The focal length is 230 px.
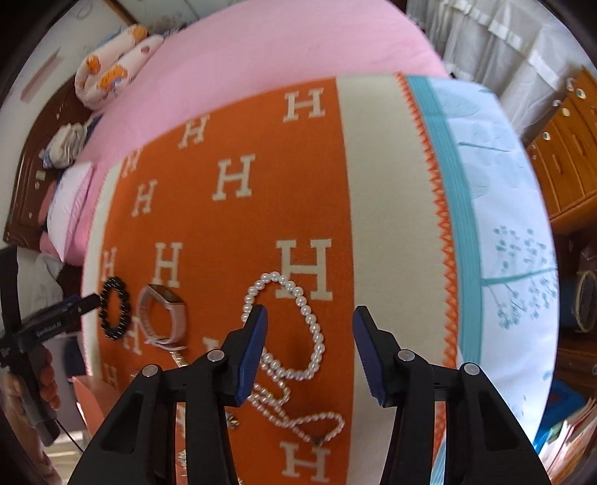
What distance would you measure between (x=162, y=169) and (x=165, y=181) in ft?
0.084

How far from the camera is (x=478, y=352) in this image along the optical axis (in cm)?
11.8

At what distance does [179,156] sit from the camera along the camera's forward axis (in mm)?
242

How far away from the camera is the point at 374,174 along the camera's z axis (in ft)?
0.551

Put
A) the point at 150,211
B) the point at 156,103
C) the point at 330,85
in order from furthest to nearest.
the point at 156,103
the point at 150,211
the point at 330,85

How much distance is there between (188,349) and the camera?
0.182 m

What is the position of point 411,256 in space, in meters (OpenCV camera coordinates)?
(0.073, 0.002, 0.150)

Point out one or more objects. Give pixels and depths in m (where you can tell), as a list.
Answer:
- pearl necklace (316, 332)
- black bracelet (114, 312)
- pink wristband (161, 317): 0.198 m
- blanket (239, 231): 0.191 m
- light blue floral cover (504, 224)

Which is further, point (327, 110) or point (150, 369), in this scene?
point (327, 110)

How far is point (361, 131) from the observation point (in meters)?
0.177

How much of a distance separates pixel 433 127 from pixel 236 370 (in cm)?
22.4

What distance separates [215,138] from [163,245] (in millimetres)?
136

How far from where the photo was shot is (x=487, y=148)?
139mm

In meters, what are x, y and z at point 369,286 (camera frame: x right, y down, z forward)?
(0.043, 0.023, 0.154)

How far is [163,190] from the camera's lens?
23.6 centimetres

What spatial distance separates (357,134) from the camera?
178 mm

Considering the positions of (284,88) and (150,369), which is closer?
(150,369)

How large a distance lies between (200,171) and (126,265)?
163 mm
